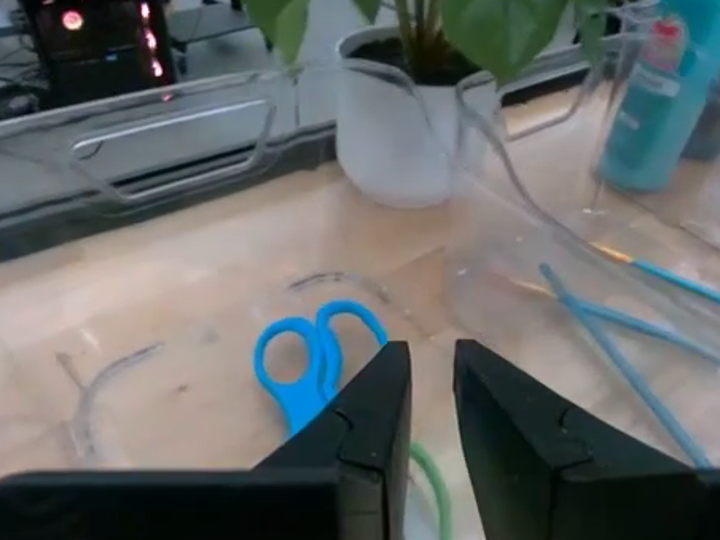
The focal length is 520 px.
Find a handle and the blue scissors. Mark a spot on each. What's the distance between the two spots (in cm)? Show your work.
Handle: pixel (252, 163), depth: about 33.7 cm
Blue scissors: pixel (305, 395), depth: about 20.3 cm
Gap across the image: about 13.0 cm
Depth gap = 33.7 - 20.3 = 13.4 cm
Total distance = sqrt(gap across the image^2 + depth gap^2) = sqrt(13.0^2 + 13.4^2) = 18.7 cm
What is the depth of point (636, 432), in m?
0.21
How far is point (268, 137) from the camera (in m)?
0.35
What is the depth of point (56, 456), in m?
0.19
